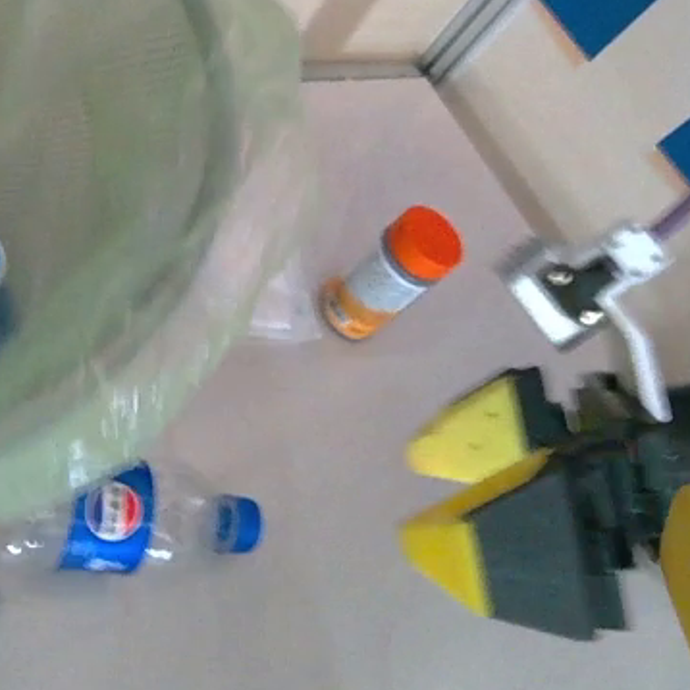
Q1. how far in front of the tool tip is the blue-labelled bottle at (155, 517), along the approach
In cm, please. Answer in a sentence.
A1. Counting only the direction the gripper points, the blue-labelled bottle at (155, 517) is ahead of the jaw tips by 20.8 centimetres.

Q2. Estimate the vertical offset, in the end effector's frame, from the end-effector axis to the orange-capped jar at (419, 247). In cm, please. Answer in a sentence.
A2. The up/down offset of the orange-capped jar at (419, 247) from the tool axis, in the end effector's frame, is 14.8 centimetres down.

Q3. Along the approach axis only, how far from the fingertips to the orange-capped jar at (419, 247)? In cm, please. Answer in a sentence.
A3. In the gripper's forward direction, the gap from the tips to the orange-capped jar at (419, 247) measures 38.7 centimetres.

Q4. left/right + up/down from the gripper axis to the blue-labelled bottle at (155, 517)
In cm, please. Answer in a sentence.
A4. The in-plane displacement from the gripper axis to the blue-labelled bottle at (155, 517) amounts to 5.9 centimetres left and 21.0 centimetres down.

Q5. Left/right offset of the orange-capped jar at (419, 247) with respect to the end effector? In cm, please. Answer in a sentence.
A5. The side-to-side move that centers the gripper on the orange-capped jar at (419, 247) is 9.6 centimetres right.

